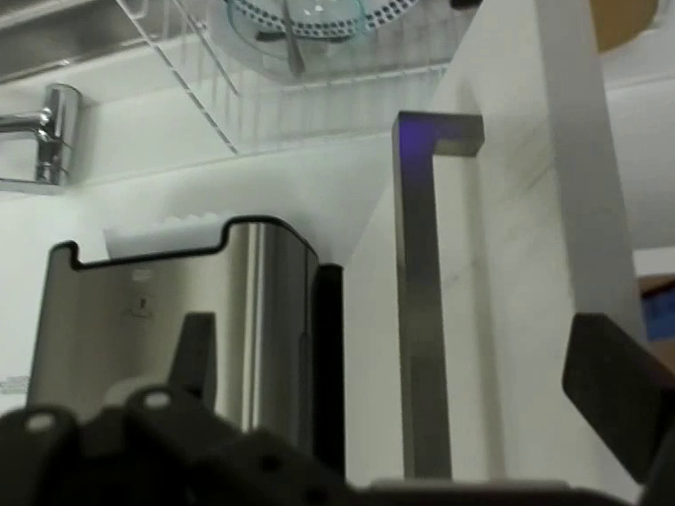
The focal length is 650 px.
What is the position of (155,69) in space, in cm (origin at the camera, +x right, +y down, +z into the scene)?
(-28.6, -28.9, 100.7)

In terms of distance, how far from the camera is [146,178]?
3.280 ft

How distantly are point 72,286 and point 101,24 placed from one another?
17.07 inches

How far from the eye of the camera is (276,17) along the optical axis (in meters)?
0.795

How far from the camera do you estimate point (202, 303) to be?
0.691m

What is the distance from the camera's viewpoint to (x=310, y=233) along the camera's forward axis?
89.2cm

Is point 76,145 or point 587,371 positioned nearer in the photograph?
point 587,371

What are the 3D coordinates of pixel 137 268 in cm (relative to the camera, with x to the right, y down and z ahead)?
(-23.6, 1.8, 74.6)

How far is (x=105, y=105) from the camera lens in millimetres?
1083

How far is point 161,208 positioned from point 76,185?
0.182 metres

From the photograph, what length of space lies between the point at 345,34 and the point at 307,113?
0.506 ft

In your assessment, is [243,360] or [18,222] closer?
[243,360]

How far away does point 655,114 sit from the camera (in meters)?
0.767

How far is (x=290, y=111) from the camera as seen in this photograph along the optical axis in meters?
0.947

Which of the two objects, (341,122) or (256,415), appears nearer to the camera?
(256,415)

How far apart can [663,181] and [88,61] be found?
0.825m

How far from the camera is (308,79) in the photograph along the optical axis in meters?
0.919
